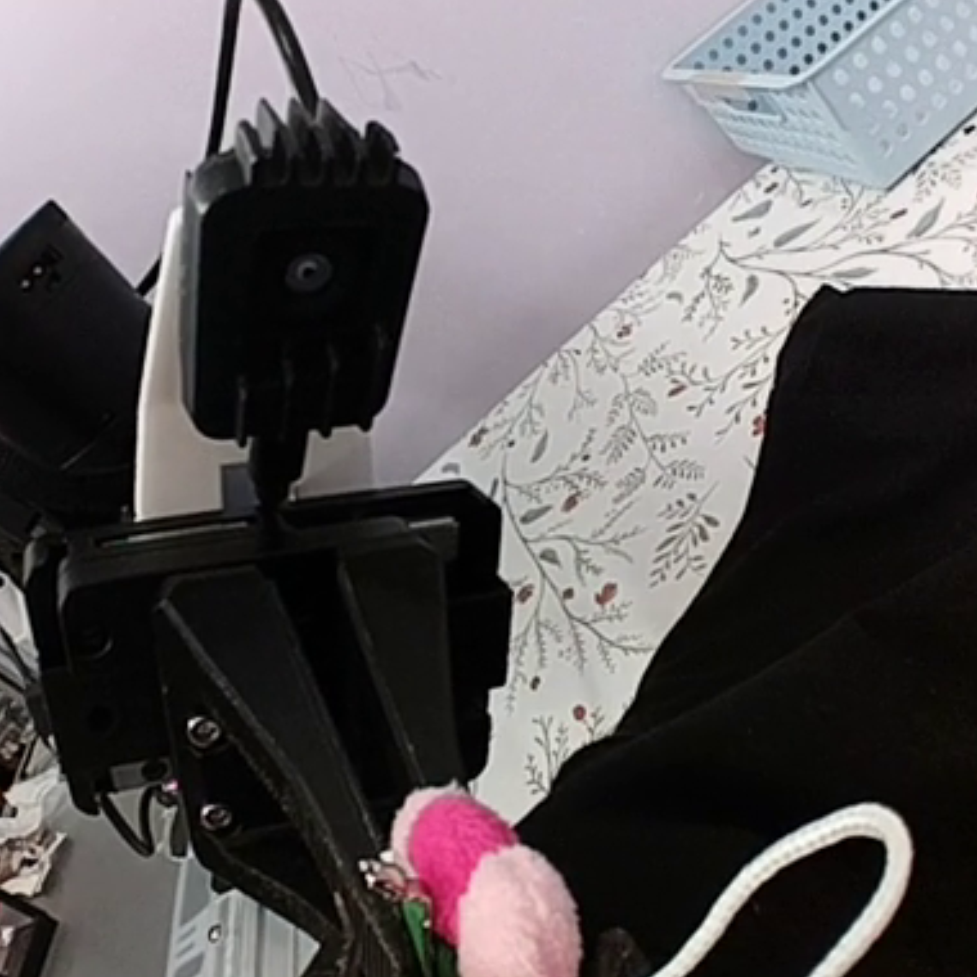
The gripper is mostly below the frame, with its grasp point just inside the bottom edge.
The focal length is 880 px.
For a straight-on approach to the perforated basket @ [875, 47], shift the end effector 20.8 cm right and 15.0 cm up.
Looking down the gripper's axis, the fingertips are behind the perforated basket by 36.7 cm.
